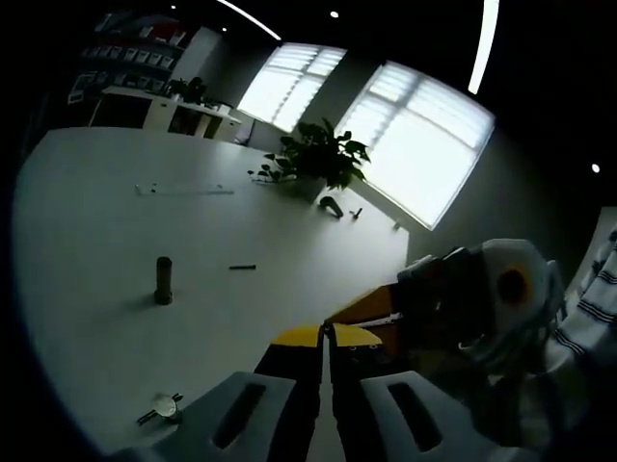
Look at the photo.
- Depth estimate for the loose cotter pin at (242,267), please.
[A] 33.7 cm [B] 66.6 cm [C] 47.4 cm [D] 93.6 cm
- A
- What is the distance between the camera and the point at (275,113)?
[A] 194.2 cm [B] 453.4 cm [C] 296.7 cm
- C
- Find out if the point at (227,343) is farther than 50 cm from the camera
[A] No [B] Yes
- A
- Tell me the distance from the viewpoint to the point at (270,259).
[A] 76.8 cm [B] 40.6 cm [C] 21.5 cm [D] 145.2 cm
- B
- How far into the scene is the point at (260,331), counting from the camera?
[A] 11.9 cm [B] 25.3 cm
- B
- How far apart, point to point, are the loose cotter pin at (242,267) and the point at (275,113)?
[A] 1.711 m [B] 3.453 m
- B
